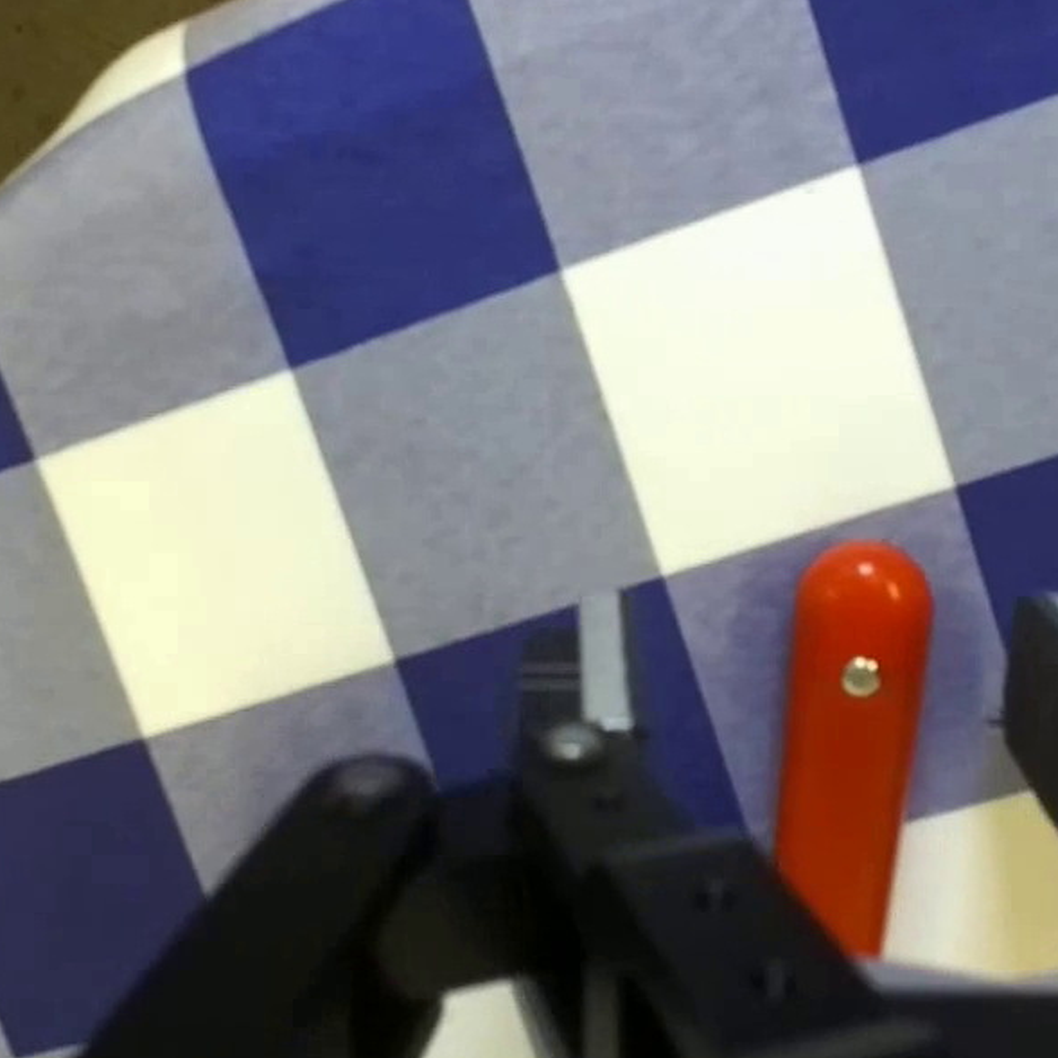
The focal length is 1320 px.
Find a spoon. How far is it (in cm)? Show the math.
Location: (850, 757)
Edge pixels: (784, 742), (915, 753)
Span in pixels = sqrt((915 - 784)^2 + (753 - 742)^2) = 131 px
Actual span: about 1.7 cm
Distance from the camera = focal length * actual span / span in pixels = 1320 * 1.7 / 131 = 17.1 cm
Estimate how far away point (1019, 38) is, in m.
0.163
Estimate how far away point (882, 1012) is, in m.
0.085
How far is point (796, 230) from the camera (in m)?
0.170
